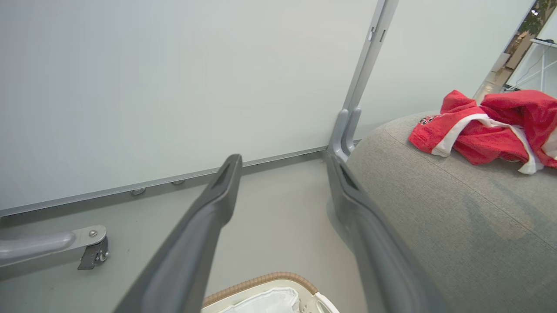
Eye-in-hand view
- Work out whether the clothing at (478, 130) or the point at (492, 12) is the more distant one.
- the point at (492, 12)
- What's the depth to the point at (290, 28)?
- about 49.5 cm
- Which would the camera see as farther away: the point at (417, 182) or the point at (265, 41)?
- the point at (265, 41)
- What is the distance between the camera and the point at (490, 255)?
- about 29.9 cm
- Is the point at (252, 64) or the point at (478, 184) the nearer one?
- the point at (478, 184)
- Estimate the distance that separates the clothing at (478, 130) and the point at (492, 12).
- about 90.9 cm
